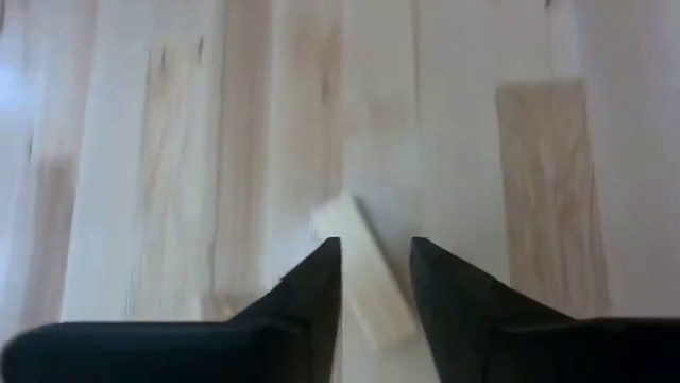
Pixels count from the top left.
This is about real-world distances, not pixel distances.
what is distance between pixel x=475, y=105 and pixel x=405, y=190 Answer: 6.3 cm
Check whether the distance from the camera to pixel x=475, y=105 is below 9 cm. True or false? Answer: false
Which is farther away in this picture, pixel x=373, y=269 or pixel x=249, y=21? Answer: pixel x=249, y=21
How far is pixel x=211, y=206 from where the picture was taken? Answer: 20.6 cm
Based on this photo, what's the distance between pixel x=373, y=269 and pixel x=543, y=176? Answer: 10.4 cm
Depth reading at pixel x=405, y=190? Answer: 19.2 cm
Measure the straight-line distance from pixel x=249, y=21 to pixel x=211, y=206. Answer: 12.2 cm
